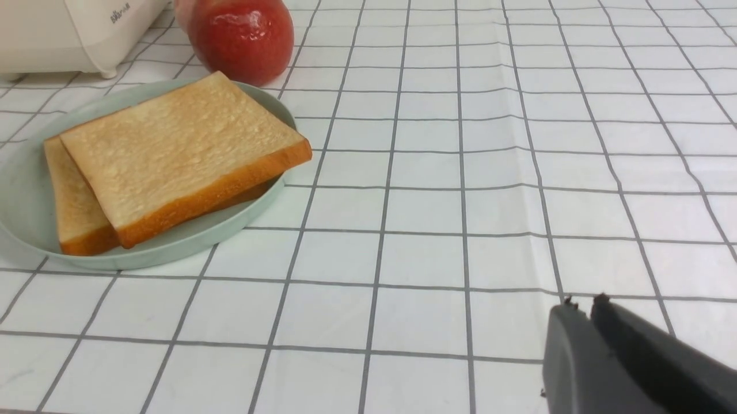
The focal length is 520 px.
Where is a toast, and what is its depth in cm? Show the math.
Location: (173, 146)
Endpoints: (93, 191), (275, 116)
Size in the image = √((275 - 93)² + (191 - 116)²) = 197 px
Actual size ≈ 11.1 cm
Depth = focal length × actual size / size in the image = 520 × 11.1 / 197 = 29.3 cm
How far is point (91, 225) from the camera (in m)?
0.289
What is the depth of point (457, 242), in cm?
29.1
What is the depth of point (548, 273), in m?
0.270
